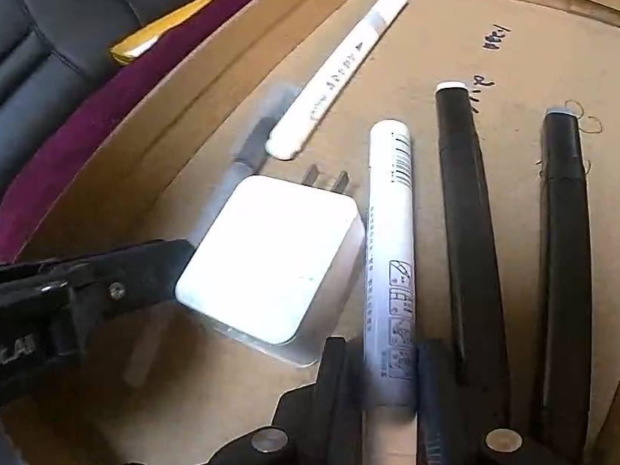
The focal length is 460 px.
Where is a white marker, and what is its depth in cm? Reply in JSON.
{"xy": [390, 285], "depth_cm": 13.3}
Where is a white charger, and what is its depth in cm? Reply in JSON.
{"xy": [274, 266], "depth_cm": 13.1}
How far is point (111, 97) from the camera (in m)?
0.259
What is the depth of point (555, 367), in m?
0.113
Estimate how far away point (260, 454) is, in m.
0.073
